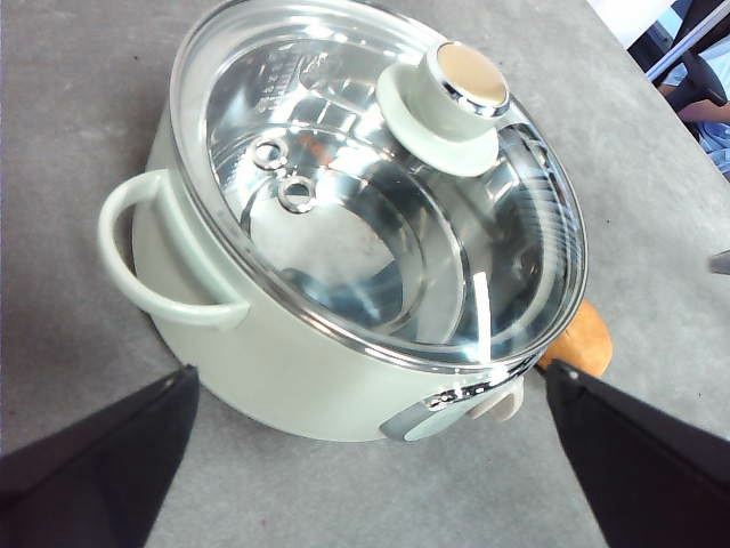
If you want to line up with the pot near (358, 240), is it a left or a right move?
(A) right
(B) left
(B) left
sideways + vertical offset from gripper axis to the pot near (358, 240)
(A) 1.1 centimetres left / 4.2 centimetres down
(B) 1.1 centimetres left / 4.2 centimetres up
(A) 1.1 centimetres left / 4.2 centimetres down
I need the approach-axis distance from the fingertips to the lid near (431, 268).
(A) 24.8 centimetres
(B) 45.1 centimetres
(A) 24.8 centimetres
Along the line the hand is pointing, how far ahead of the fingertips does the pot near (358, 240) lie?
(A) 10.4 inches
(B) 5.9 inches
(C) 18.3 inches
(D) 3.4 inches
(A) 10.4 inches
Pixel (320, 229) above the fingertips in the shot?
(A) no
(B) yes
(B) yes
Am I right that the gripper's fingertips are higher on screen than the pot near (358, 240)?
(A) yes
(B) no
(B) no
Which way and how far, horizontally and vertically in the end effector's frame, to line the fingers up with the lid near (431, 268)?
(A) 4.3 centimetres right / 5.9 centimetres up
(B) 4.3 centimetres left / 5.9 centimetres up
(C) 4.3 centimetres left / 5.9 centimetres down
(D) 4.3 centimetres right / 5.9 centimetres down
(D) 4.3 centimetres right / 5.9 centimetres down
